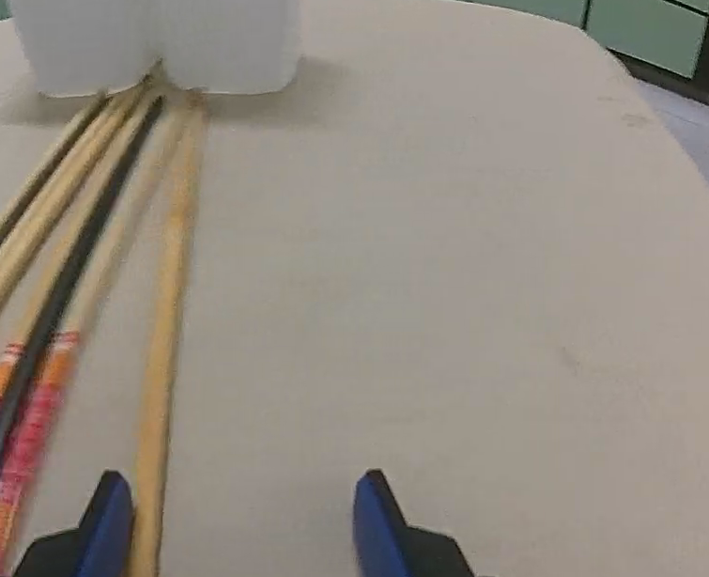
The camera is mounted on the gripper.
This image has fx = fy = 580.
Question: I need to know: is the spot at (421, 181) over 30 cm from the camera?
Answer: No.

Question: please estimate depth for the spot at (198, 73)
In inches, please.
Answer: Maybe 10 in.

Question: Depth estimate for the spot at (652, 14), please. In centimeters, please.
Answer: 143 cm from the camera.

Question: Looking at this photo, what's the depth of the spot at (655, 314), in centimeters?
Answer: 18 cm.

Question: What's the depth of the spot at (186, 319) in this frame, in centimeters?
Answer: The camera is 17 cm from the spot at (186, 319).

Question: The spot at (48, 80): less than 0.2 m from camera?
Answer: No.

